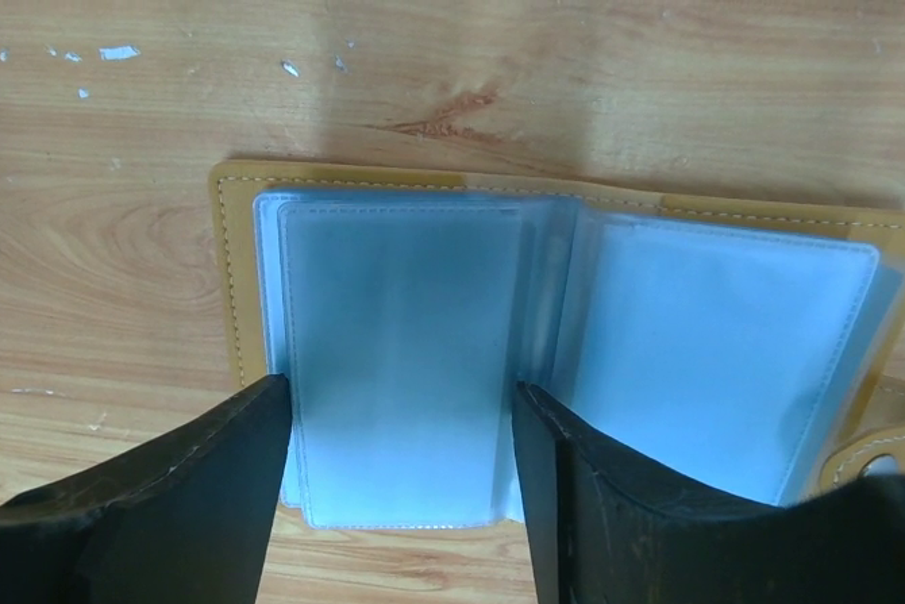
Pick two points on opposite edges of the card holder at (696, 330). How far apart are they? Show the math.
True span ≈ 14.1 cm
Edge pixels: (268, 357), (864, 371)
Apparent span = √((864 − 268)² + (371 − 357)²) = 596 px
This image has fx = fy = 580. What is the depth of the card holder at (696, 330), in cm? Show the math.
Distance = focal length × true span ÷ apparent span = 580 × 14.1 ÷ 596 = 13.7 cm
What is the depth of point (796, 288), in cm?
12.4
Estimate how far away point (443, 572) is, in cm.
19.0
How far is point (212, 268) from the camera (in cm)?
14.7
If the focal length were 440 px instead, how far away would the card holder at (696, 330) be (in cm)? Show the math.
Distance = focal length × true span ÷ apparent span = 440 × 14.1 ÷ 596 = 10.4 cm
